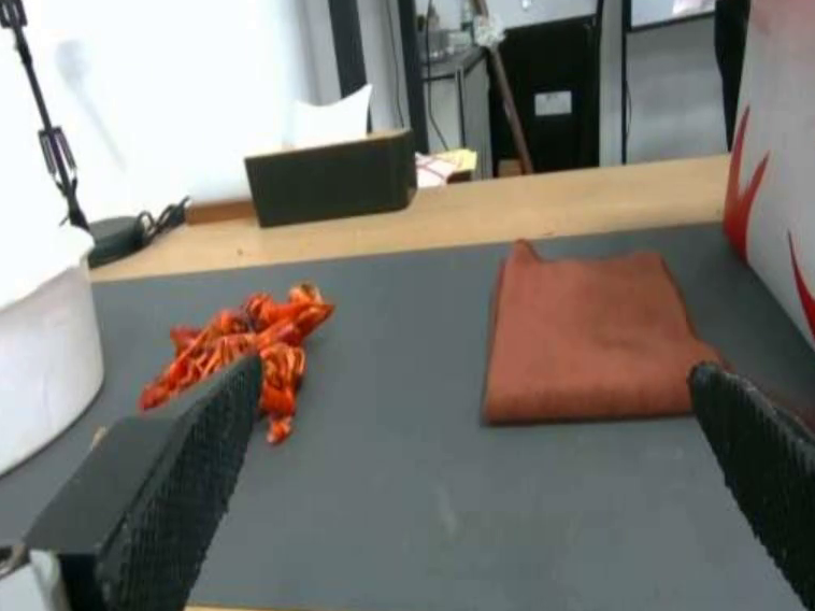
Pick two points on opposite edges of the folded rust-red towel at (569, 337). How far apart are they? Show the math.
True size ≈ 14.8 cm
Edge pixels: (489, 330), (717, 351)
Size in pixels = √((717 - 489)² + (351 - 330)²) = 229 px
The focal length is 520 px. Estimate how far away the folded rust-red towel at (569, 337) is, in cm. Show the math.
Depth = focal length × true size / size in pixels = 520 × 14.8 / 229 = 33.6 cm
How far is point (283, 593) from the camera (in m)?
0.256
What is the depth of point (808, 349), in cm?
34.5
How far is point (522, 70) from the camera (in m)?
2.609
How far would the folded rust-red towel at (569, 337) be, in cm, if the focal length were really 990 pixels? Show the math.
Depth = focal length × true size / size in pixels = 990 × 14.8 / 229 = 64.0 cm
